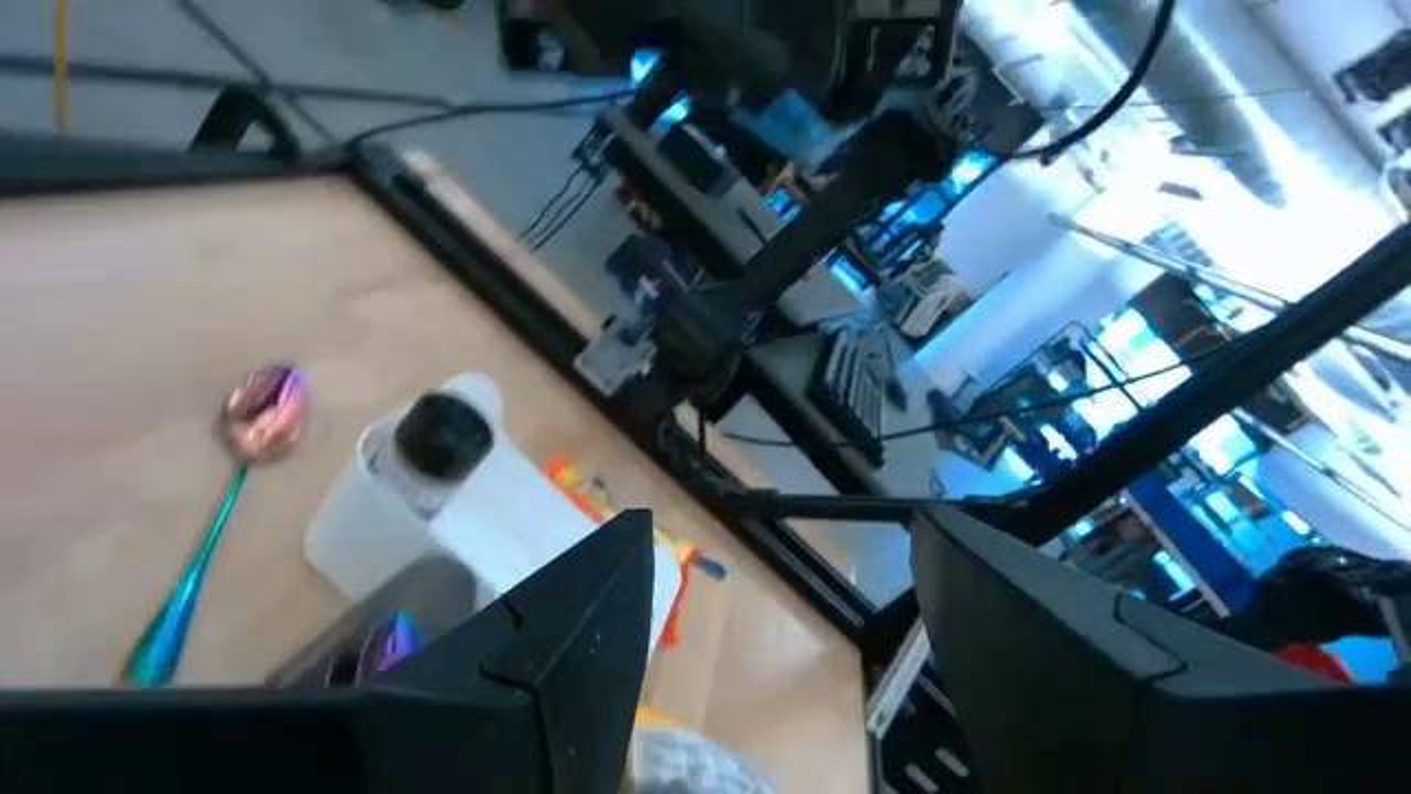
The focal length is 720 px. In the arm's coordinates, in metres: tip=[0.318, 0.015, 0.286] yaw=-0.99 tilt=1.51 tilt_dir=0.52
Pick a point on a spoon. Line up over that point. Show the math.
Spoon: at (267, 406)
Going straight down, the gripper lands: below the image
Error right in the image ≈ -0.117 m
Error up in the image ≈ 0.274 m
Image right, in the arm's axes = (cos(yaw), sin(yaw)) = (cos(-0.99), sin(-0.99)) = (0.549, -0.836)
Image up, in the arm's axes = (-sin(yaw), cos(yaw)) = (0.836, 0.549)
Move = error right × image right + error up × image up = -0.117 × (0.549, -0.836) + 0.274 × (0.836, 0.549) = (0.165, 0.248) m
Target = tip + move = (0.318, 0.015) + (0.165, 0.248) = (0.483, 0.263) m
Distance to move = √(0.165² + 0.248²) = 0.298 m
Lined up to begin with (within 0.02 m)? 0.298 ≥ 0.02, so no
